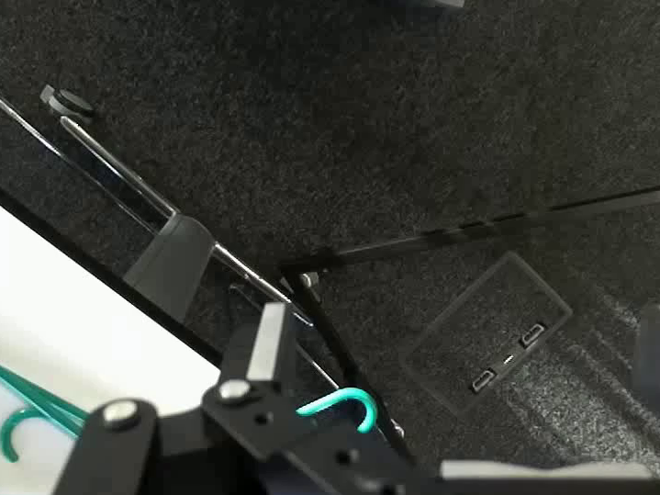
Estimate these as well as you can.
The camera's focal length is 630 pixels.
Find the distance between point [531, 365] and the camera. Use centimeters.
140.1

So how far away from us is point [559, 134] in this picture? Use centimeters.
125.8

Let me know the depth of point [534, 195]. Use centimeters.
128.9

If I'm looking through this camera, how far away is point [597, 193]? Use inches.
51.1

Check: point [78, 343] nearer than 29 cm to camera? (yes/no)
No

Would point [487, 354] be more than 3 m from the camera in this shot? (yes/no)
No

